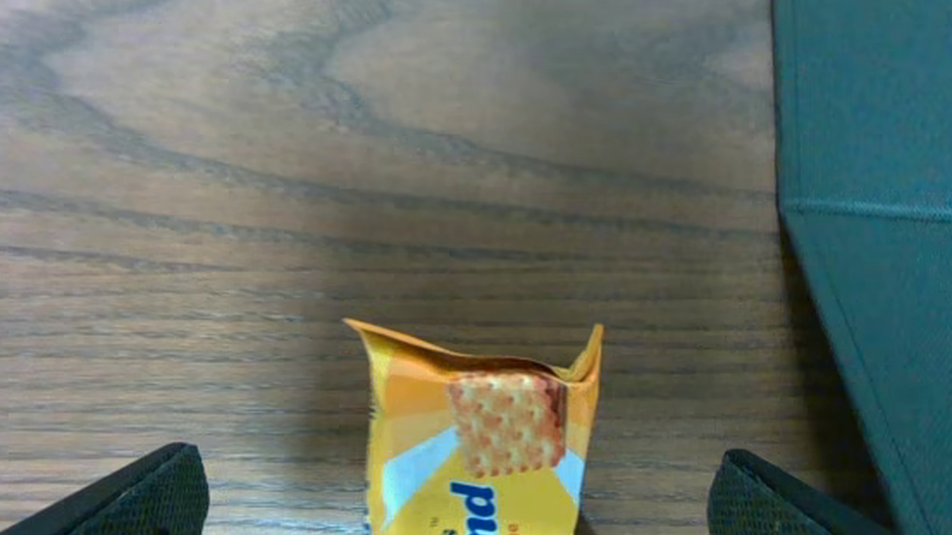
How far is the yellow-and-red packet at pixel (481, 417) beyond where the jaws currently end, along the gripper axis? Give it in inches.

0.8 inches

